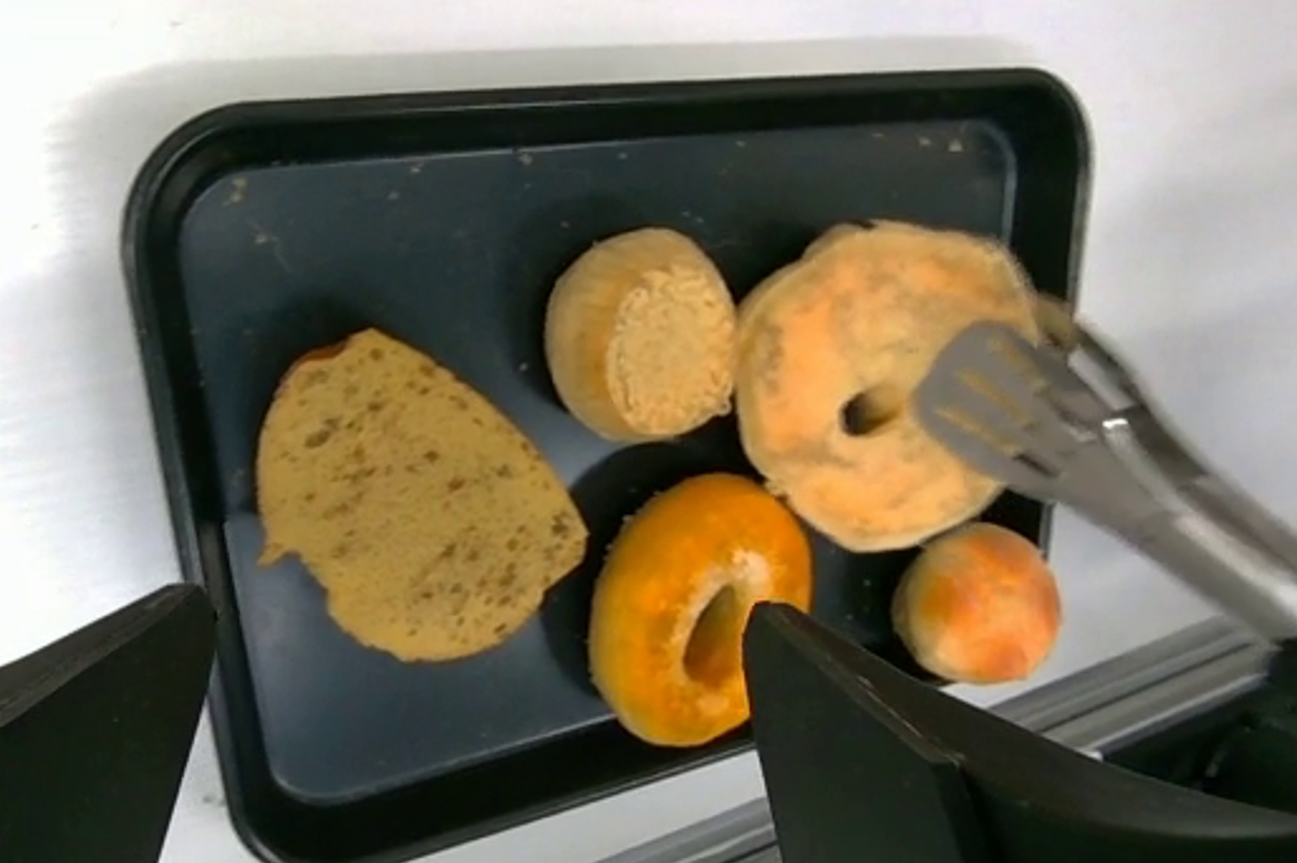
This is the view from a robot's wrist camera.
<question>Does the width of the bread slice seen at (437,531) exceed 30 mm? Yes or no?</question>
<answer>Yes</answer>
<question>For reaching the round bun seen at (846,329), does the small bun seen at (975,601) go up or down in the picture?</question>
<answer>Up</answer>
<question>As the image shows it, is the small bun seen at (975,601) left or right of the bread slice seen at (437,531)?</question>
<answer>Right</answer>
